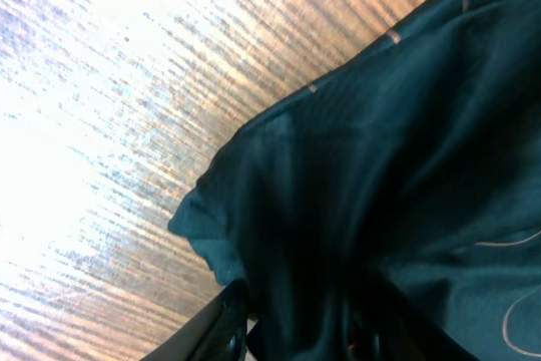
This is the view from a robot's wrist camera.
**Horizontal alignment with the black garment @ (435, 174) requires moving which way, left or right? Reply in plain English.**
Relative to the gripper, the black garment @ (435, 174) is on the right.

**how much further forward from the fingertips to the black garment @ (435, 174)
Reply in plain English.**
The forward offset of the black garment @ (435, 174) from the gripper's fingertips along the gripper's axis is 14mm.

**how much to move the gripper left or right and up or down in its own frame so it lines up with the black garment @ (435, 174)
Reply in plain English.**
The alignment correction needed for the black garment @ (435, 174) in the end effector's frame is 36mm to the right and 33mm up.

